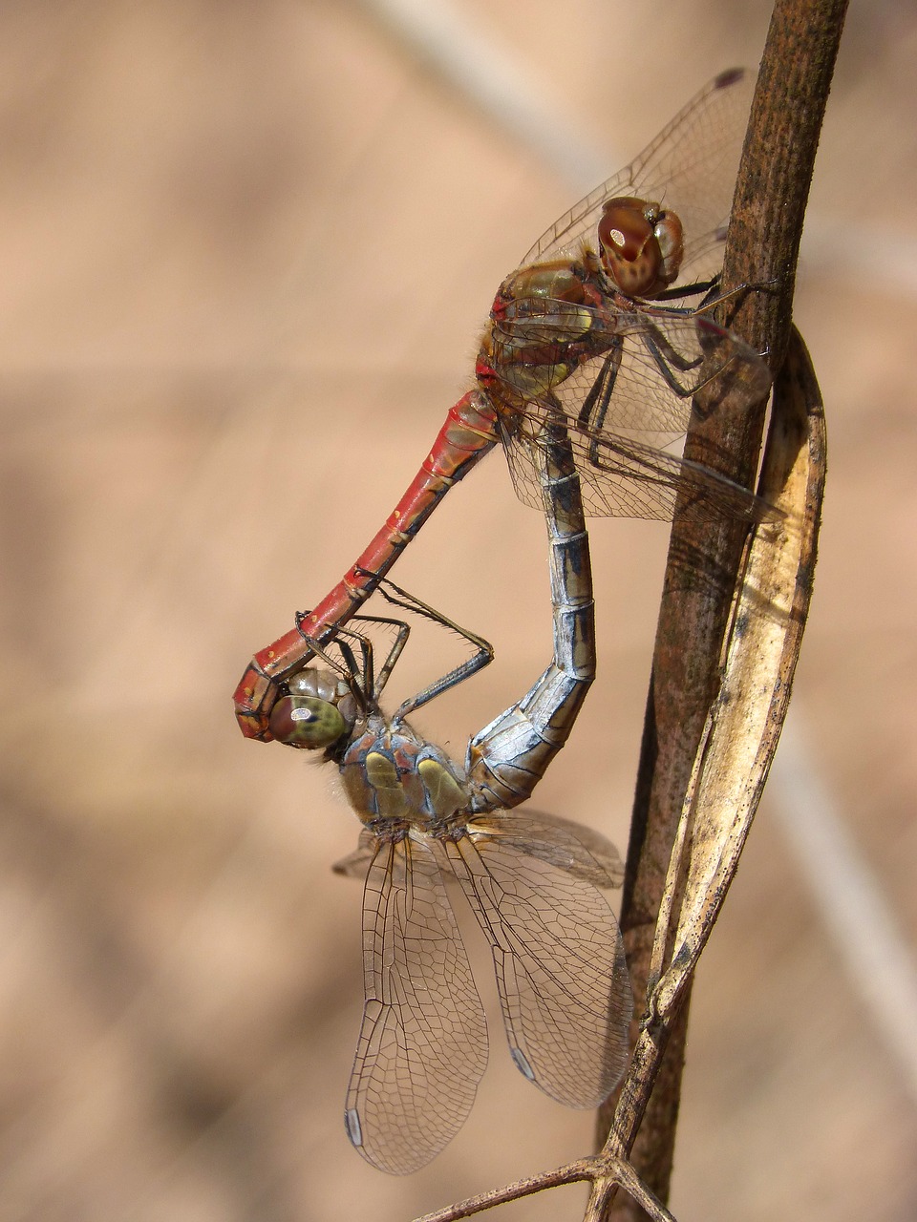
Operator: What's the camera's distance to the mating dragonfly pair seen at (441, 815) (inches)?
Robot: 3 inches
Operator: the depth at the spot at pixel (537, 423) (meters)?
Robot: 0.08 meters
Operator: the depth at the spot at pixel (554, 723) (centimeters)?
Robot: 8 centimeters
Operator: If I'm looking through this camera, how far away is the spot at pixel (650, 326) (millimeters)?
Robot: 74 millimeters
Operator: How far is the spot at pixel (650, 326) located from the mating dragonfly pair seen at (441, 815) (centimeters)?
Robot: 4 centimeters
